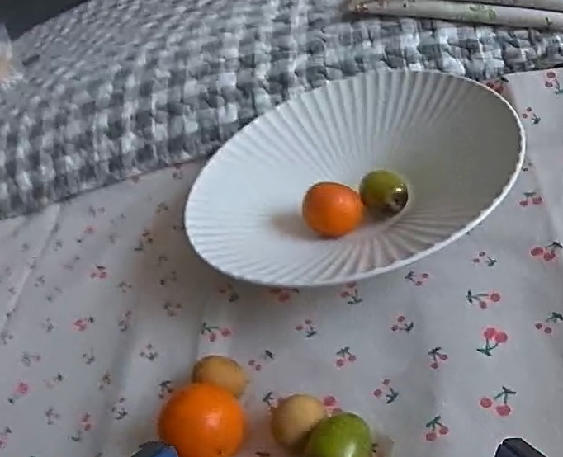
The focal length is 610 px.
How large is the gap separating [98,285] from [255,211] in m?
0.13

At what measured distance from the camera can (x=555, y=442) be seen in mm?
234

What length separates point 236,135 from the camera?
45.4 cm

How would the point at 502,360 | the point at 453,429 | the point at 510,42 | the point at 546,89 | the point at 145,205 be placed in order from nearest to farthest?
the point at 453,429 → the point at 502,360 → the point at 546,89 → the point at 510,42 → the point at 145,205

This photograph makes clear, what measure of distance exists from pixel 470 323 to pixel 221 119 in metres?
0.29

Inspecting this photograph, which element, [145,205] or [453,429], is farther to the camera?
[145,205]

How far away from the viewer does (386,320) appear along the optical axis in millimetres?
323

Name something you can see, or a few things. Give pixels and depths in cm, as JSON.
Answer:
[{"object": "white ribbed bowl", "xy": [461, 120], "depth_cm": 39.1}, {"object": "green fruit", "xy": [385, 190], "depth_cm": 36.9}]

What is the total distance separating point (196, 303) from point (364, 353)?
0.12 metres

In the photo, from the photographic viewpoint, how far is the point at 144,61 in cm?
57.6

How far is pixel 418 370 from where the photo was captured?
0.951ft

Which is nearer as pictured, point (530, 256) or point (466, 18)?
point (530, 256)

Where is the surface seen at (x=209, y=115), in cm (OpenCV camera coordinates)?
(-6.1, -9.5, 50.9)

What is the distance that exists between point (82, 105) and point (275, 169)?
24.1 cm

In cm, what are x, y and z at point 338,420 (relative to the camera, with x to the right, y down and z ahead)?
(2.5, 8.5, 26.3)

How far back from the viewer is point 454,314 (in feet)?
1.01

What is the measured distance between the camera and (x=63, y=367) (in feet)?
1.28

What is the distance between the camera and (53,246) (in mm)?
512
